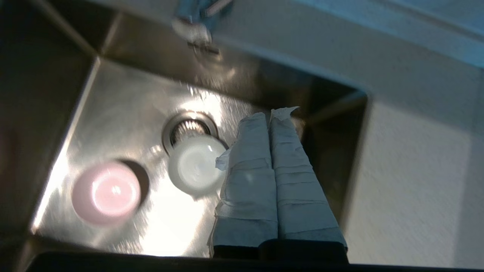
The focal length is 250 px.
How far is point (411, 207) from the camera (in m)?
0.331
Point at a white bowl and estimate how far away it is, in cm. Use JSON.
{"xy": [194, 165], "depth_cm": 51.2}
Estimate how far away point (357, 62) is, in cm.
34.6
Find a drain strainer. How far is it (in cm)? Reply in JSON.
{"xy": [188, 128], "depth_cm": 52.1}
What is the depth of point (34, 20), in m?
0.356
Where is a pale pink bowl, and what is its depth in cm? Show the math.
Pixel: (106, 192)
Edges: (92, 167), (120, 222)
Apparent span = √((120 - 92)² + (222 - 167)²) = 62 px
Actual span ≈ 12.5 cm
Depth = focal length × actual span / apparent span = 250 × 12.5 / 62 = 50.4 cm
